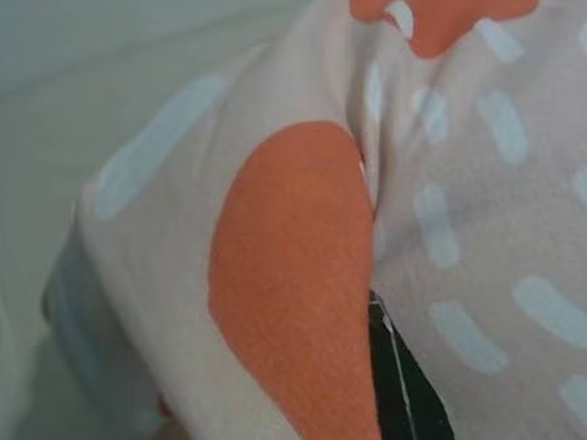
distance from the spot at pixel (318, 98) to the pillow seen at (287, 306) ... 0.051 m
depth reading for the spot at pixel (331, 31) ... 0.121 m
camera depth of the pillow seen at (287, 306) ... 0.076 m
the spot at pixel (463, 210) z distance from camera ... 0.105 m
est. distance the spot at pixel (463, 210) to the spot at pixel (374, 15) ... 0.051 m
